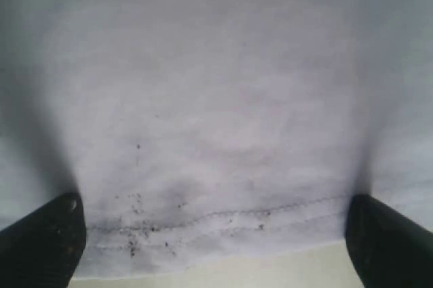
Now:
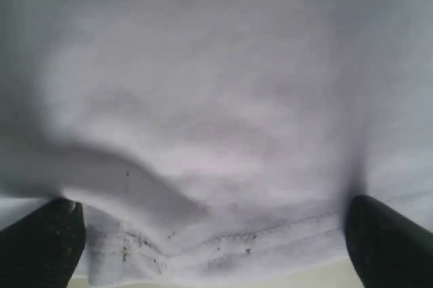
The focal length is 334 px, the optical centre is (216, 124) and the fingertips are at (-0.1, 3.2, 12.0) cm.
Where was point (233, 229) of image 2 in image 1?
[246, 205]
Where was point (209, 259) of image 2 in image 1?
[221, 229]
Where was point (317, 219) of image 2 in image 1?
[333, 200]
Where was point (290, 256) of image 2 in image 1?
[303, 234]
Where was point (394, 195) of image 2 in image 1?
[405, 182]
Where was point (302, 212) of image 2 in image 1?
[318, 192]
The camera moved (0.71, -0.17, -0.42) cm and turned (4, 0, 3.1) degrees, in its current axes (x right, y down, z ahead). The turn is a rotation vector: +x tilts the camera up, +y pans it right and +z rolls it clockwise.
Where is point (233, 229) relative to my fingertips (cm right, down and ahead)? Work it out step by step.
Same point in image 1: (246, 205)
Lens distortion: small
Without the rotation = (246, 205) rotated by (-4, 0, -3.1) degrees = (252, 228)
Disparity in x = 252 - 233 = 19 px
Pixels from centre = 252 - 216 = 36 px
Depth = (focal length × move right - pixels from centre × move ahead) / disparity = (334 × 0.71 - 36 × (-0.42)) / 19 = (237.14 - (-15.12)) / 19 = 252.26 / 19 = 13.3 cm
Right of the camera = (x - centre x) × depth / focal length = (233 - 216) × 13.3 / 334 = 0.7 cm
Down from the camera = (y - centre y) × depth / focal length = (229 - 124) × 13.3 / 334 = 4.2 cm
Offset = (right, down, depth) - fingertips = (0.7, 4.2, 13.3) - (-0.1, 3.2, 12.0) = (0.8, 1.0, 1.3) cm
Would closing now pinch that exact spot? maybe
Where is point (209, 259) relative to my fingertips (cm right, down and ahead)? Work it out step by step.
Same point in image 1: (221, 229)
Lens distortion: small
Without the rotation = (221, 229) rotated by (-4, 0, -3.1) degrees = (228, 255)
Disparity in x = 228 - 209 = 19 px
Pixels from centre = 228 - 216 = 12 px
Depth = (focal length × move right - pixels from centre × move ahead) / disparity = (334 × 0.71 - 12 × (-0.42)) / 19 = (237.14 - (-5.04)) / 19 = 242.18 / 19 = 12.7 cm
Right of the camera = (x - centre x) × depth / focal length = (209 - 216) × 12.7 / 334 = -0.3 cm
Down from the camera = (y - centre y) × depth / focal length = (259 - 124) × 12.7 / 334 = 5.1 cm
Offset = (right, down, depth) - fingertips = (-0.3, 5.1, 12.7) - (-0.1, 3.2, 12.0) = (-0.2, 1.9, 0.7) cm
Would closing now pinch that exact spot? no
